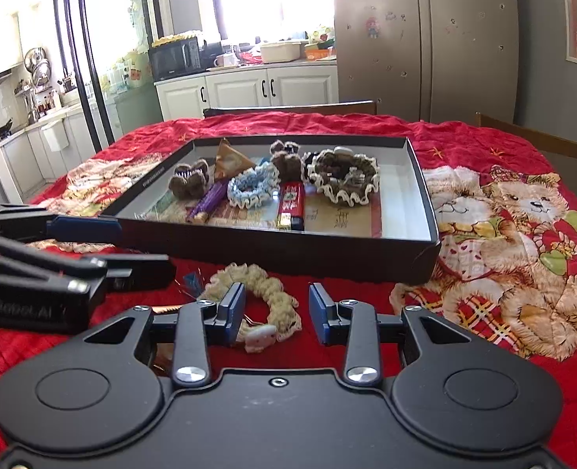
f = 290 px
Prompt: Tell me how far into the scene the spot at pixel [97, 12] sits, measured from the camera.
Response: 1.265 metres

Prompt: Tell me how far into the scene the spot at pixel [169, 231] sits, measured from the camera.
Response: 0.240 metres

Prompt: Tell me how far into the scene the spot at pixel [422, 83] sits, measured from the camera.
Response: 1.098 metres

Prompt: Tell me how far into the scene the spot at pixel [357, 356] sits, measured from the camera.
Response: 0.065 metres

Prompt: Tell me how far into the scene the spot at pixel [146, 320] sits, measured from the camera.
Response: 0.076 metres

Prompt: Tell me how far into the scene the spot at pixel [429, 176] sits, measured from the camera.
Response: 0.336 metres

